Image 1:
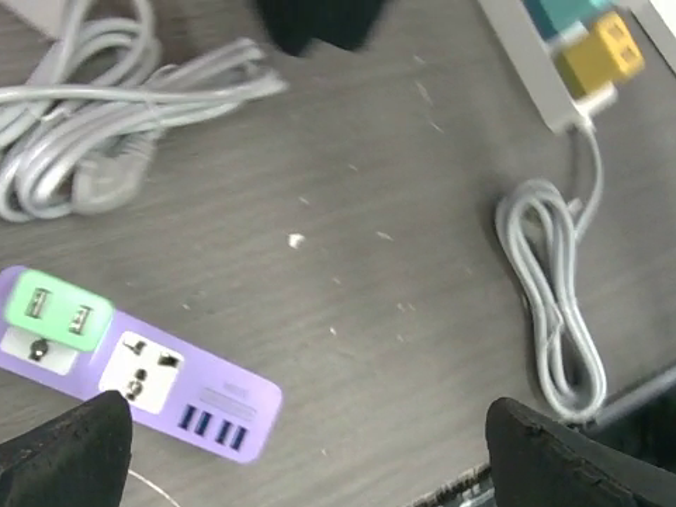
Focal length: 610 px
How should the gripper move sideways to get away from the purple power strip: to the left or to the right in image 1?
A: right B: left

A

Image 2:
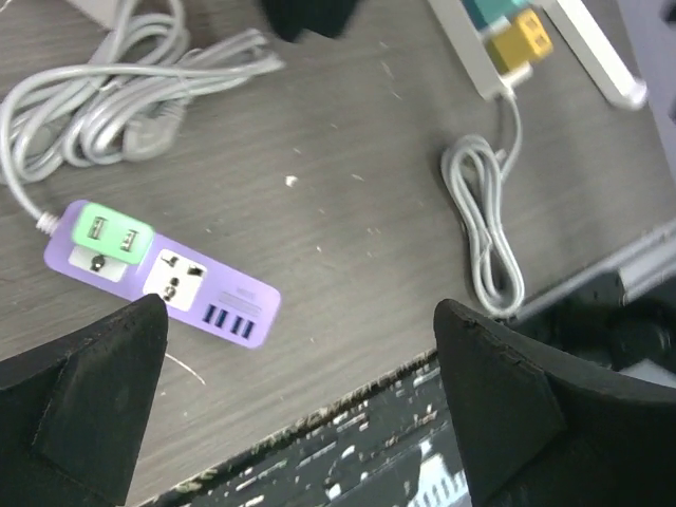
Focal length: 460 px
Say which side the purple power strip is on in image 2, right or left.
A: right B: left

B

